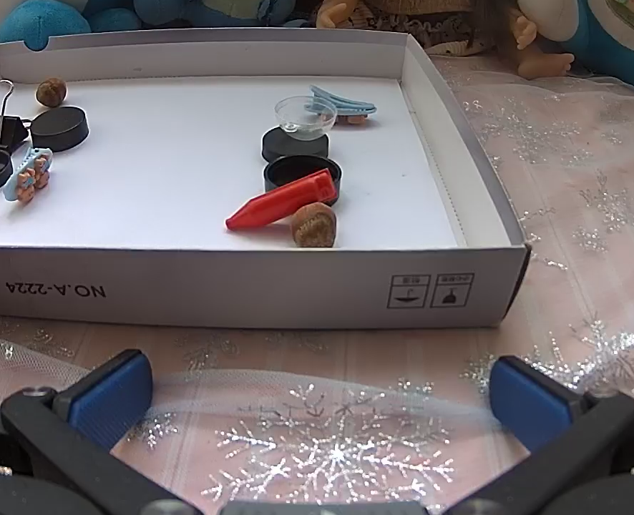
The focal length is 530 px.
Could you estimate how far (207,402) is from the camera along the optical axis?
146 millimetres

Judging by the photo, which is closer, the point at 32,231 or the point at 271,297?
the point at 271,297

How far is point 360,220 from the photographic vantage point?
0.728 feet

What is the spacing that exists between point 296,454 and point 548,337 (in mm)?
92

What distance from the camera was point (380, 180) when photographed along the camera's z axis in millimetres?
246

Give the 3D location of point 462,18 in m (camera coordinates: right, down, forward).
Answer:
(0.117, -0.190, 0.386)

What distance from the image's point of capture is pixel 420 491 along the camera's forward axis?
0.128 m

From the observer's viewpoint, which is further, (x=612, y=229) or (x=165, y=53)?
(x=165, y=53)

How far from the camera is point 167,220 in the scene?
0.720 ft

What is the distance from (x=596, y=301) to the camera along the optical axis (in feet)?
0.592

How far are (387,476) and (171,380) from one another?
67mm

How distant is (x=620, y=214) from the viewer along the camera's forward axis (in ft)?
0.740

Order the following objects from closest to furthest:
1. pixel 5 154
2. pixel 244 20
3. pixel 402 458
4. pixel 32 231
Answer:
1. pixel 402 458
2. pixel 32 231
3. pixel 5 154
4. pixel 244 20

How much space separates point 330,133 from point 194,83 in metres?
0.112

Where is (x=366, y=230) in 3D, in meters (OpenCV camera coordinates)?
(0.020, -0.011, 0.217)

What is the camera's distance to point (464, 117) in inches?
9.31

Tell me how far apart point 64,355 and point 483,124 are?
0.819 feet

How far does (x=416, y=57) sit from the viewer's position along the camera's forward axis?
0.308 metres

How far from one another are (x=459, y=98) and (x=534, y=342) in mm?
207

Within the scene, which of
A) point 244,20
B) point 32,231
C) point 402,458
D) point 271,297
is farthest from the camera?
point 244,20

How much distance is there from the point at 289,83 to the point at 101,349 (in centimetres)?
22.6

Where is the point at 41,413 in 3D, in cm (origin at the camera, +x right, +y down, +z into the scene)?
(-4.6, 2.6, 7.8)

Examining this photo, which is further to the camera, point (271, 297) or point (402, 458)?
point (271, 297)
